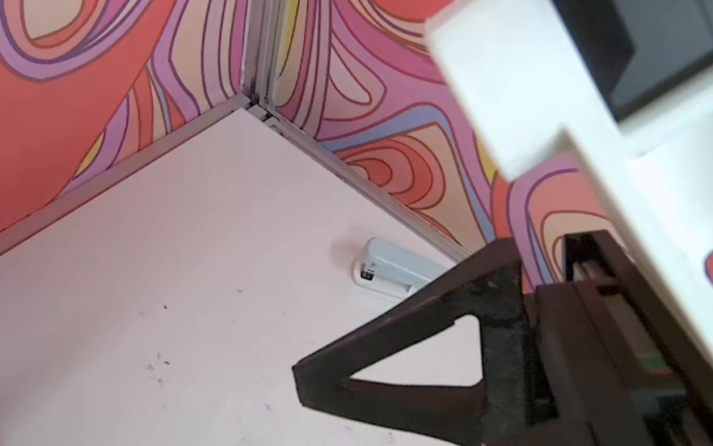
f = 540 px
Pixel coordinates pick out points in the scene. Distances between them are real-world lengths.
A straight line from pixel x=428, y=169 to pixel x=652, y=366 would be 59 cm long.
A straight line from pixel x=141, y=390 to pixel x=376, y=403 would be 35 cm long.
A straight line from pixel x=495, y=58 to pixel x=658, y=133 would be 3 cm long.
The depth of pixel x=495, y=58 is 9 cm.
